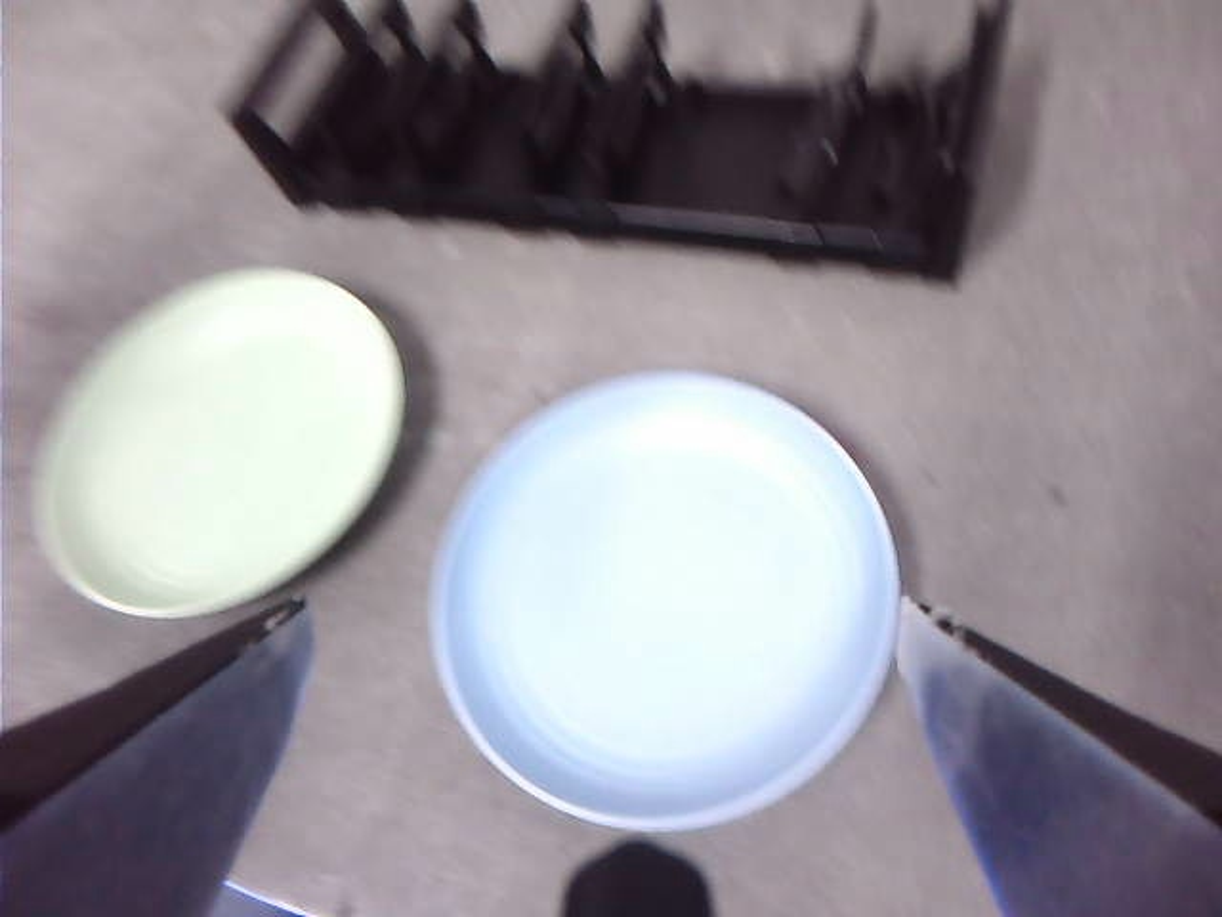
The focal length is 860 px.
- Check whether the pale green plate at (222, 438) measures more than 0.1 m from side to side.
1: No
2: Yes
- 2: Yes
